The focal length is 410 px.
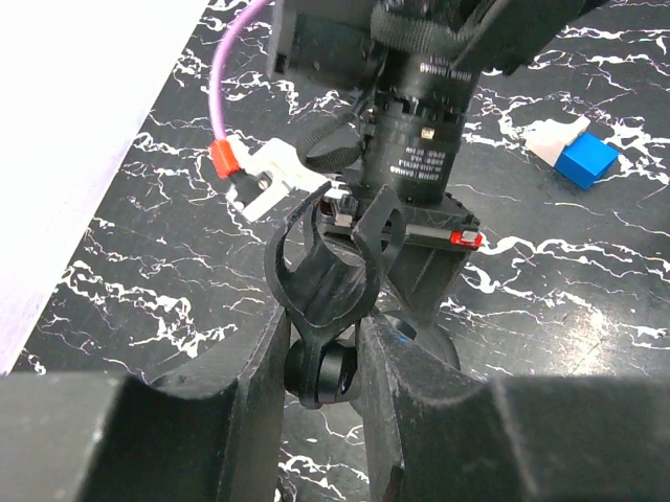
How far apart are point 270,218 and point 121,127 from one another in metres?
0.282

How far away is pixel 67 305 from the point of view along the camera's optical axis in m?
0.542

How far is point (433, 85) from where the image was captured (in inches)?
8.38

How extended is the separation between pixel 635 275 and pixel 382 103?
1.026 feet

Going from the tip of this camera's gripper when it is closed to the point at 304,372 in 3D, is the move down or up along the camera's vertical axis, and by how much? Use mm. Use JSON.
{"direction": "down", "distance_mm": 19}

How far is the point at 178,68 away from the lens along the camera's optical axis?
2.064 ft

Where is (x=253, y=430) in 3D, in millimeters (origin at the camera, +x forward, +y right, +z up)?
(72, -13, -31)

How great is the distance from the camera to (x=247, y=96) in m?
0.572

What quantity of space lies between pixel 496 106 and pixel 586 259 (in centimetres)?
19.9

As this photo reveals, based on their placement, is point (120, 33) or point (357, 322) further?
point (120, 33)

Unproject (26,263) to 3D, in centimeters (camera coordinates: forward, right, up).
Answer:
(52.1, -38.6, -1.1)

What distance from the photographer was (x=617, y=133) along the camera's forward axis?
0.421m

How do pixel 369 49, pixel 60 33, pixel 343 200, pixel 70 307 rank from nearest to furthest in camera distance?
pixel 369 49 → pixel 343 200 → pixel 60 33 → pixel 70 307

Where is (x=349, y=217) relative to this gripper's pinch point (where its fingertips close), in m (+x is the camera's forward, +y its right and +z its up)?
(0.079, 0.014, 0.039)

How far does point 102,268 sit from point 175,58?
345 millimetres

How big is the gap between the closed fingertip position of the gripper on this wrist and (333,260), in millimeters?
18

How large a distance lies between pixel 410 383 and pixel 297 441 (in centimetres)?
38.1

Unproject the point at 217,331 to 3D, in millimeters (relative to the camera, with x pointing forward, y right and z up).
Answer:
(472, -127, -88)

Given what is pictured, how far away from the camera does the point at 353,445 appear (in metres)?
0.395

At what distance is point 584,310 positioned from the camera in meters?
0.379

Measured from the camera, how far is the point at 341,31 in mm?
197

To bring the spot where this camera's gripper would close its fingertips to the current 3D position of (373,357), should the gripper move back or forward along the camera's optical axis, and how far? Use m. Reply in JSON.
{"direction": "back", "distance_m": 0.061}

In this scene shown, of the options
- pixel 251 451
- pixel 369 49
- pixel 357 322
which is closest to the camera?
pixel 251 451

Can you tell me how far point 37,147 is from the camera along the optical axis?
19.49 inches

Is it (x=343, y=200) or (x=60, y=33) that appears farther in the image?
(x=60, y=33)

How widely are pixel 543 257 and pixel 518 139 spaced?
0.450 ft

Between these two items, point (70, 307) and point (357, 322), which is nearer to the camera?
point (357, 322)
